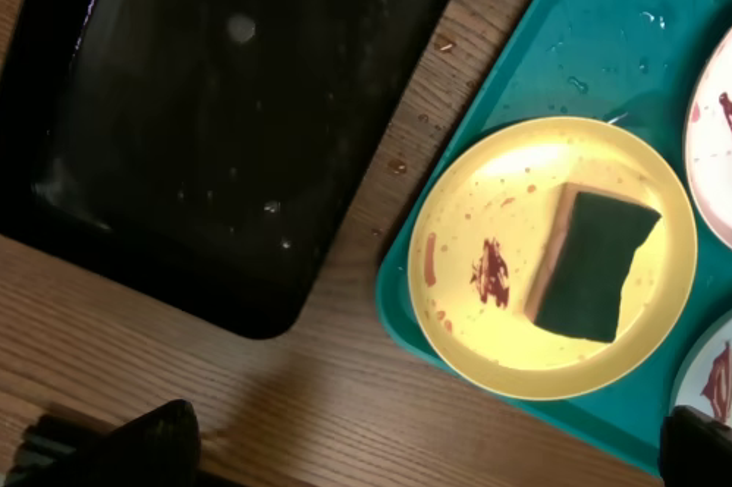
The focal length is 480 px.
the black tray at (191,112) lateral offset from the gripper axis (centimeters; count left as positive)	+14.3
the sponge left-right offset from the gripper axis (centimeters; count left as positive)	-10.4
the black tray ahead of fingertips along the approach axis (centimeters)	22.3
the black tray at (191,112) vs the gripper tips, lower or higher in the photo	higher
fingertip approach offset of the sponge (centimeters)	19.5
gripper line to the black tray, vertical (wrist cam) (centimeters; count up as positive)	+2.7
